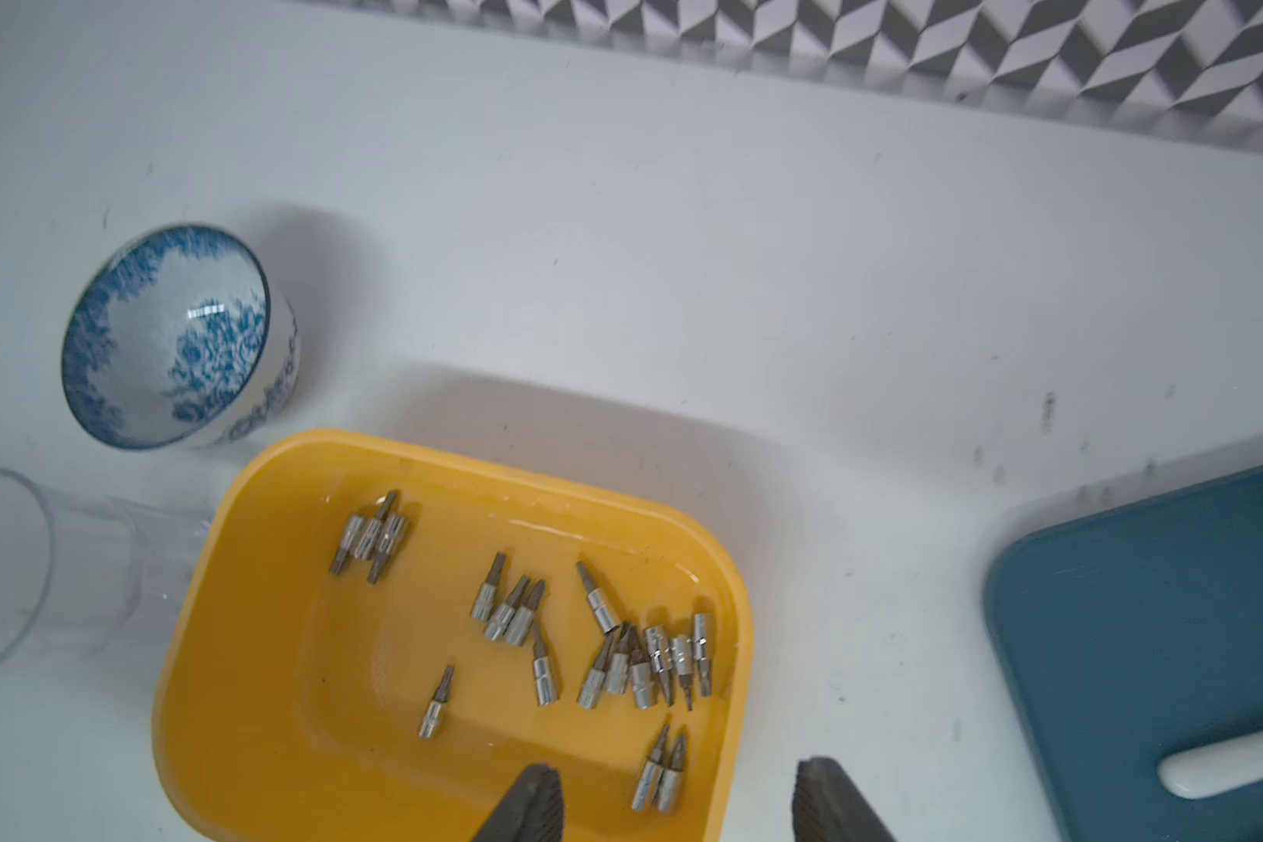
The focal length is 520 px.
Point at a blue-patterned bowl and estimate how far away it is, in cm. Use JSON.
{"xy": [177, 337], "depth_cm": 30.6}
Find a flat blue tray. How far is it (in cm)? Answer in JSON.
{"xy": [1150, 643], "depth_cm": 24.3}
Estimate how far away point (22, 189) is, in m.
0.370
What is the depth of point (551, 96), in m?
0.341
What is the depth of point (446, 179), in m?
0.332
